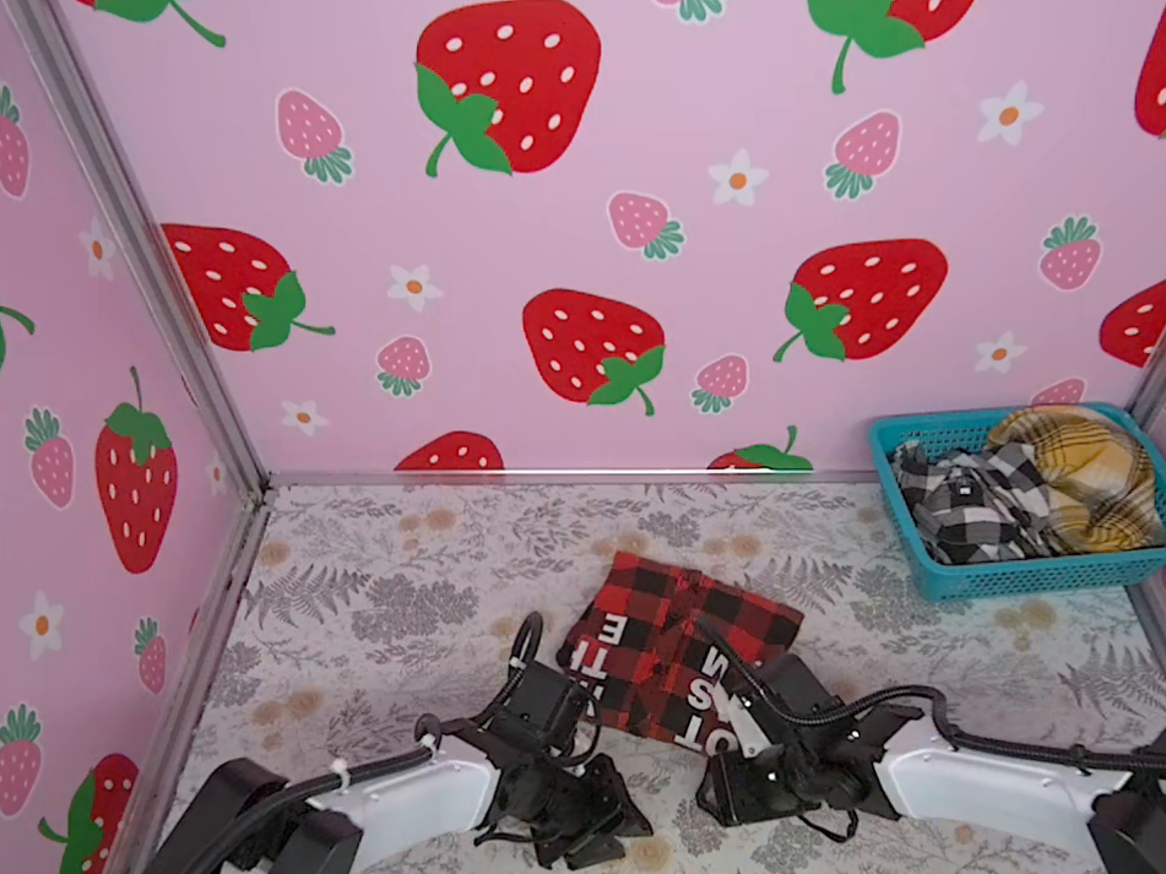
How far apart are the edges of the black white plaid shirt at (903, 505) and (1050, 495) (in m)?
0.20
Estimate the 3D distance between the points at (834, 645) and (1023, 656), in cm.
22.0
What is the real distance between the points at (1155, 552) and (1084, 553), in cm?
8.2
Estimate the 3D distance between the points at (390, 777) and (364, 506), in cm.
70.0
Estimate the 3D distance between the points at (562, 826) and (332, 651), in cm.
42.3
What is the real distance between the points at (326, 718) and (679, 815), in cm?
40.8
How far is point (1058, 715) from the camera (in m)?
1.00
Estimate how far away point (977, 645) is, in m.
1.06
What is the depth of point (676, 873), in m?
0.89
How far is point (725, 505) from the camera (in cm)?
120.5
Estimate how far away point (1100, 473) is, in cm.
108.2
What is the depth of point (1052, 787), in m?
0.53
